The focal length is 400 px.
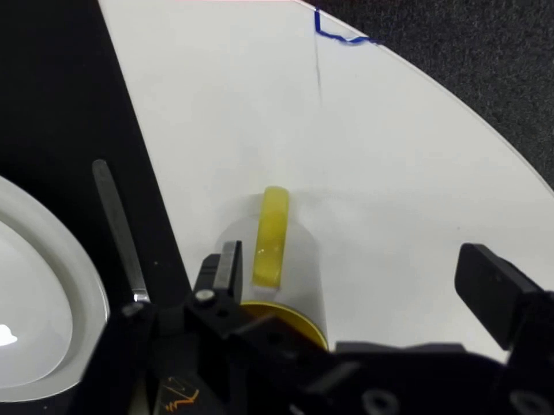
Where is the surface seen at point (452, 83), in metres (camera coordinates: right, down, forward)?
(0.422, -0.299, 0.956)

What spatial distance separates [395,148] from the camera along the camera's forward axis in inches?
10.57

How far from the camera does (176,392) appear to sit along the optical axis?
1.248ft

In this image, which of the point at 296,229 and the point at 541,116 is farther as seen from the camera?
the point at 541,116

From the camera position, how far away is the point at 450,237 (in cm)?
30.0

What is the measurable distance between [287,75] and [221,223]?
11.7 cm

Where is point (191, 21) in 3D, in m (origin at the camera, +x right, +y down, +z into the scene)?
(-0.052, -0.112, 0.236)

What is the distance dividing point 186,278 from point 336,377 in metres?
0.258

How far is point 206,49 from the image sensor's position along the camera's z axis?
243 mm

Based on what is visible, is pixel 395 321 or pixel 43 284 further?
pixel 395 321

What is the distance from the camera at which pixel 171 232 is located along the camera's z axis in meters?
0.301

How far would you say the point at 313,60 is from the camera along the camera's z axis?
245 mm

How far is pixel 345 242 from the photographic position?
0.993ft

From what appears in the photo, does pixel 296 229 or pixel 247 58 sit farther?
pixel 296 229

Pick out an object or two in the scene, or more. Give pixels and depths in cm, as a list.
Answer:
- utensil [119,224]: 29.7 cm

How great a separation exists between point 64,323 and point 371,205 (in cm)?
25.5

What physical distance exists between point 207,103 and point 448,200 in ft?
0.596

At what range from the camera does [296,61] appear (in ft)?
0.804
